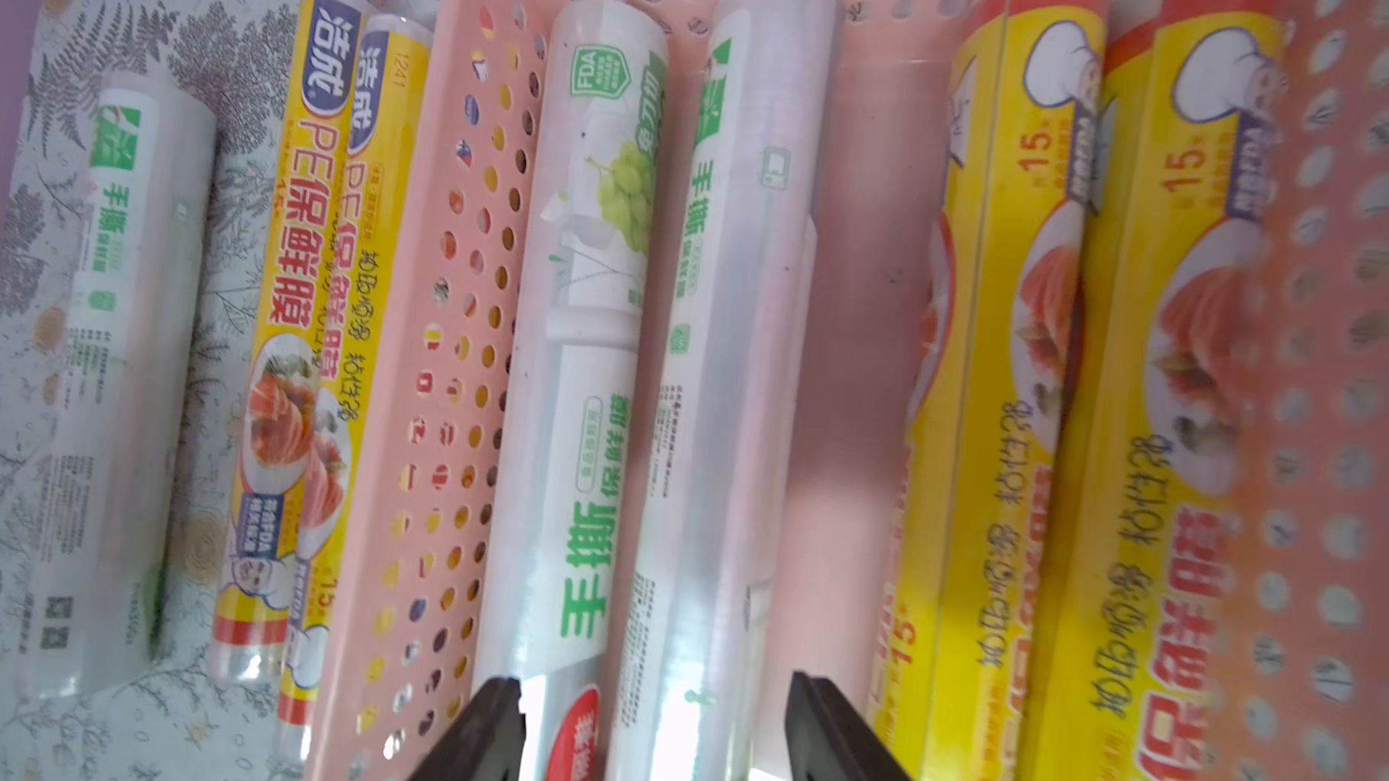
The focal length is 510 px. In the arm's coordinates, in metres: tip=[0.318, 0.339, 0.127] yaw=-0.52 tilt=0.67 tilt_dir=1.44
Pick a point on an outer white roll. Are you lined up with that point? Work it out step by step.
Outer white roll: at (584, 269)
Spot straight below the gripper: (720, 622)
Gap right in the picture ≈ -0.046 m
Gap up in the picture ≈ 0.114 m
Picture right, in the arm's axes = (cos(yaw), sin(yaw)) = (cos(-0.52), sin(-0.52)) = (0.868, -0.497)
Picture up, in the arm's axes = (-sin(yaw), cos(yaw)) = (0.497, 0.868)
Move = gap right · picture right + gap up · picture up = -0.046 · (0.868, -0.497) + 0.114 · (0.497, 0.868) = (0.017, 0.122) m
Target = tip + move = (0.318, 0.339) + (0.017, 0.122) = (0.335, 0.461) m
Length of the move = √(0.017² + 0.122²) = 0.123 m
Lined up (within 0.02 m)? 0.123 ≥ 0.02, so no
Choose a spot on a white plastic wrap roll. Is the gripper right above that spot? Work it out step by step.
White plastic wrap roll: at (87, 634)
Spot straight below the gripper: (720, 622)
Gap right in the picture ≈ -0.320 m
Gap up in the picture ≈ -0.028 m
Picture right, in the arm's axes = (cos(yaw), sin(yaw)) = (cos(-0.52), sin(-0.52)) = (0.868, -0.497)
Picture up, in the arm's axes = (-sin(yaw), cos(yaw)) = (0.497, 0.868)
Move = gap right · picture right + gap up · picture up = -0.320 · (0.868, -0.497) + (-0.028) · (0.497, 0.868) = (-0.292, 0.135) m
Target = tip + move = (0.318, 0.339) + (-0.292, 0.135) = (0.026, 0.474) m
Length of the move = √((-0.292)² + 0.135²) = 0.322 m
Lined up (within 0.02 m)? 0.322 ≥ 0.02, so no
